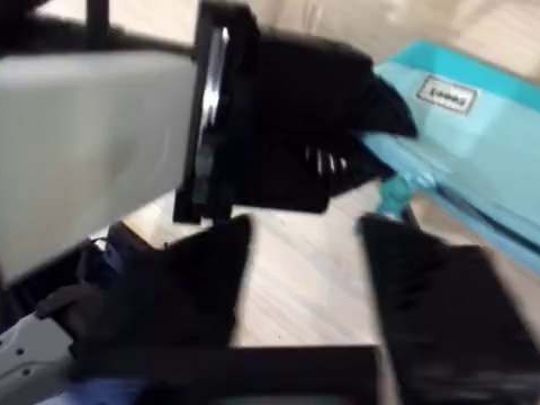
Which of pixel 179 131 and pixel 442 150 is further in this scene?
pixel 442 150

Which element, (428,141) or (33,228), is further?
(428,141)

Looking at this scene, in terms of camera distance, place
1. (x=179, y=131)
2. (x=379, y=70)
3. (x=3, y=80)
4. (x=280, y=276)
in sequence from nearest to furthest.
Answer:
(x=3, y=80) → (x=179, y=131) → (x=379, y=70) → (x=280, y=276)

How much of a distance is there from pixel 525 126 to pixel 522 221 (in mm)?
60

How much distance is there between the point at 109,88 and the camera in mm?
122

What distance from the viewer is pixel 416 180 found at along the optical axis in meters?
0.210

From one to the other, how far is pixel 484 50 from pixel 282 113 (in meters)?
0.160

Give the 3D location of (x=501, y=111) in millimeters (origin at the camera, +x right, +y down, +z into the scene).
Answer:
(131, -52, 223)

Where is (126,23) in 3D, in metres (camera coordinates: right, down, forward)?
(-0.140, -0.177, 0.415)

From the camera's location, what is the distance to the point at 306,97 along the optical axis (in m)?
0.185

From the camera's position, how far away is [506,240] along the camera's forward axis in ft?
0.651

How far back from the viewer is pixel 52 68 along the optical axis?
4.22 inches

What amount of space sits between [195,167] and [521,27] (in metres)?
0.217

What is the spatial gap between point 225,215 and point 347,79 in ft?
0.278

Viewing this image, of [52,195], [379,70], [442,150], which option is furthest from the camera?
[379,70]

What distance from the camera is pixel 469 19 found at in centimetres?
25.5

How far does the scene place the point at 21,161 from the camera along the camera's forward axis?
103mm

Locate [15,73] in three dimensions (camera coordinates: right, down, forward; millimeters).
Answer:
(-57, -29, 97)

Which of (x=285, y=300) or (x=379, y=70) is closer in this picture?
(x=379, y=70)

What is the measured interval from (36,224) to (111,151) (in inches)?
1.22

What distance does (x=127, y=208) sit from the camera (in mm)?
151

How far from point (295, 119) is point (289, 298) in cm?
26.9

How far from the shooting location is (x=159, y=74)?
142 mm
